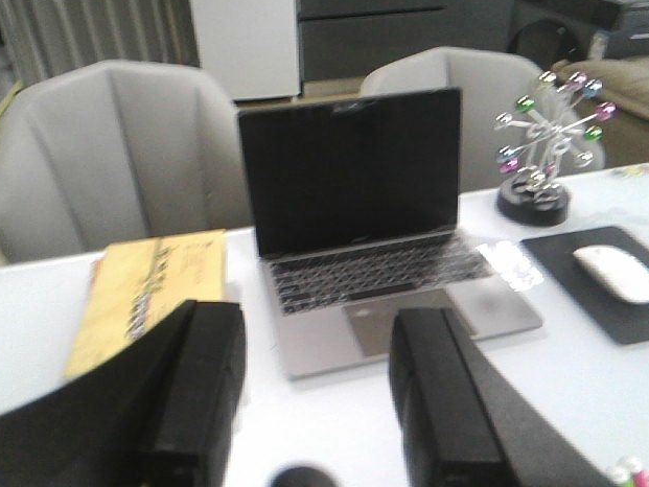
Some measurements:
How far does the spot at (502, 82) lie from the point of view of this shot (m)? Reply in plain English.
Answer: The spot at (502, 82) appears at a camera distance of 0.974 m.
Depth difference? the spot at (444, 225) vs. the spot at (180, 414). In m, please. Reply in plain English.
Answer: From the camera, the spot at (444, 225) is more distant than the spot at (180, 414) by 0.672 m.
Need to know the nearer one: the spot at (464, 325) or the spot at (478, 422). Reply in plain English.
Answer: Between the spot at (464, 325) and the spot at (478, 422), the one that comes first in depth is the spot at (478, 422).
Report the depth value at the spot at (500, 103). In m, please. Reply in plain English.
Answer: The camera's distance to the spot at (500, 103) comes out to 0.978 m.
